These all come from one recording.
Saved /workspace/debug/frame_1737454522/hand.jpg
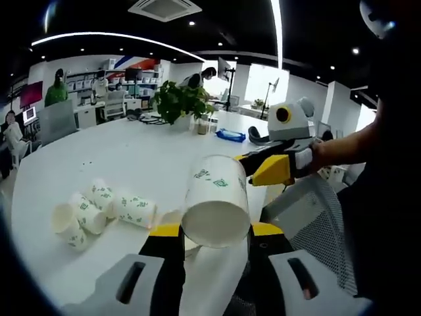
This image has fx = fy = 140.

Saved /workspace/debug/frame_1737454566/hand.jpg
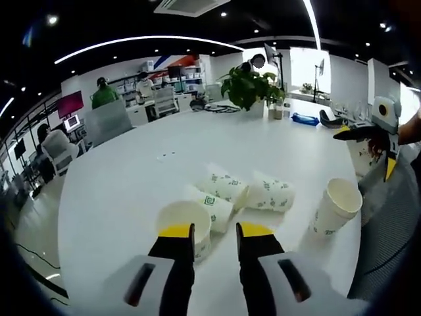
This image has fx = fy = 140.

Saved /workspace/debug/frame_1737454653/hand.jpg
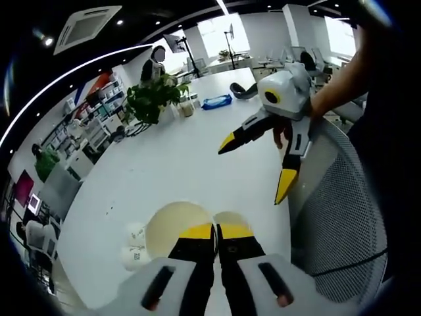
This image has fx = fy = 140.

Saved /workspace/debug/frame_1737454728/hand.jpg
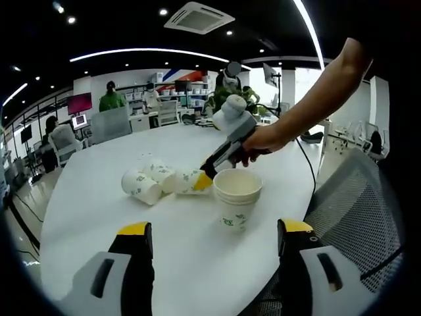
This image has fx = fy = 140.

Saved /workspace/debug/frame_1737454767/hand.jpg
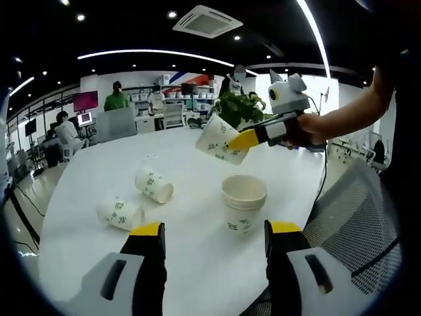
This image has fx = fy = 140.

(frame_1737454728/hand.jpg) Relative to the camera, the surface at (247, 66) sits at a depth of 512 cm.
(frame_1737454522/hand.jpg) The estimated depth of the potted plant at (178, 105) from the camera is 71 cm.
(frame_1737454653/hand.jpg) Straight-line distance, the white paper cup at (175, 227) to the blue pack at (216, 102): 73 cm.
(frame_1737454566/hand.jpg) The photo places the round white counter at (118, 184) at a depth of 34 cm.
